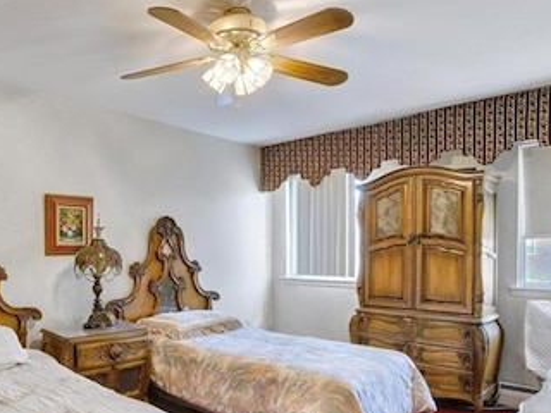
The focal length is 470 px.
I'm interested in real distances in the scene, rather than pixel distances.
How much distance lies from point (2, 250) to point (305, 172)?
3047 millimetres

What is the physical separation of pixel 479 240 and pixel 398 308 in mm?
846

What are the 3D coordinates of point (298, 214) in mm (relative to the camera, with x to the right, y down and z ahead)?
(218, 113, 5538)

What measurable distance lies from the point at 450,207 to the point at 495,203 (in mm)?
470

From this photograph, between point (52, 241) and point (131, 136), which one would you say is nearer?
point (52, 241)

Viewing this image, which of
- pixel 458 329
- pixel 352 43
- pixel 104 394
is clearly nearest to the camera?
pixel 104 394

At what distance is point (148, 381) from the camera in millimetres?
3344

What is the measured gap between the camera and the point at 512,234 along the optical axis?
429cm

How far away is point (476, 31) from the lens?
277 centimetres

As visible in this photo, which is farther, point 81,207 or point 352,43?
point 81,207

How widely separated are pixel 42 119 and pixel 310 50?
1.96 metres

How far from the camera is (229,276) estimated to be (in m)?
4.90

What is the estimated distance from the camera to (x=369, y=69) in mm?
3217

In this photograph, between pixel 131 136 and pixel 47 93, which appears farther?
pixel 131 136

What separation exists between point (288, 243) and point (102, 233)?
7.87ft

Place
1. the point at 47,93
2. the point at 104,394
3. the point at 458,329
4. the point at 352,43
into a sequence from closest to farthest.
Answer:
the point at 104,394, the point at 352,43, the point at 47,93, the point at 458,329

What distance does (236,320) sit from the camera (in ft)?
13.0

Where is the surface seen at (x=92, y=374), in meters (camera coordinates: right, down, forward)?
(-1.26, 1.16, 2.94)

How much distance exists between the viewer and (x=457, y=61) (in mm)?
3175

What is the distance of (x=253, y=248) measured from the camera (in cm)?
526

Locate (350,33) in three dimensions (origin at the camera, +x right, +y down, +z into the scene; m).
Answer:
(0.35, -0.88, 2.66)

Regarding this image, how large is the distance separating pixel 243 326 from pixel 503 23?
2749 millimetres

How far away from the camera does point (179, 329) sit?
3481 mm
